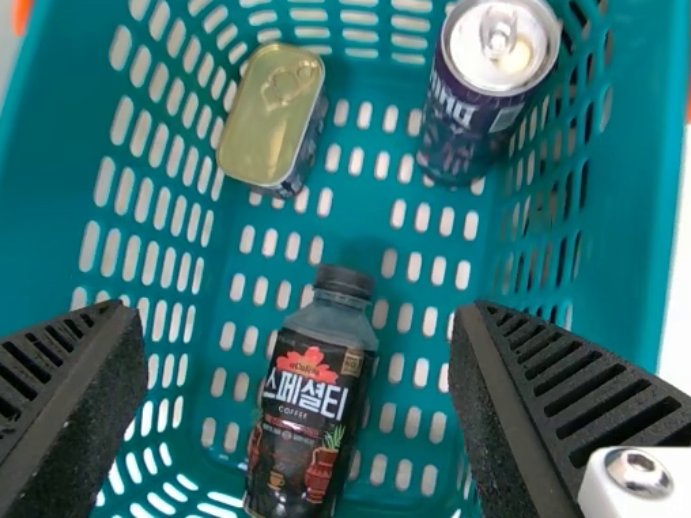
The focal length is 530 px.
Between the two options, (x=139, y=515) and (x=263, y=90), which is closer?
(x=139, y=515)

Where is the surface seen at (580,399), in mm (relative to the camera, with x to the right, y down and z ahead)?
(39, 23, 88)

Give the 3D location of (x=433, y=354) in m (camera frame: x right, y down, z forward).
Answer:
(0.063, 0.069, 0.383)

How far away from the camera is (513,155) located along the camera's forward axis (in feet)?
1.191

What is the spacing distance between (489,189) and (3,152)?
306 millimetres

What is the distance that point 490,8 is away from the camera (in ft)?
0.829

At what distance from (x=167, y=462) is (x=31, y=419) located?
30.7 cm

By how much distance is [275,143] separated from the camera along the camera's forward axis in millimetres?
361

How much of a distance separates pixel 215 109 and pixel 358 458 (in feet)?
0.867

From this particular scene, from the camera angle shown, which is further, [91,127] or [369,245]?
[369,245]

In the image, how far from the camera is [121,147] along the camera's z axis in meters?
0.277

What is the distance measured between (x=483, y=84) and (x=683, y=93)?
8.5cm

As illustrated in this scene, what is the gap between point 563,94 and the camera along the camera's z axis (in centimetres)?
28.6

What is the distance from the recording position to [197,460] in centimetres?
38.1

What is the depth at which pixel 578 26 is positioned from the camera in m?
0.273

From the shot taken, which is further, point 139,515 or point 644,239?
point 139,515

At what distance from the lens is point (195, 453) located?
1.260ft

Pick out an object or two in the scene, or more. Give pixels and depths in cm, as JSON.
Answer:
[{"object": "coffee bottle", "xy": [305, 404], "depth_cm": 31.7}]
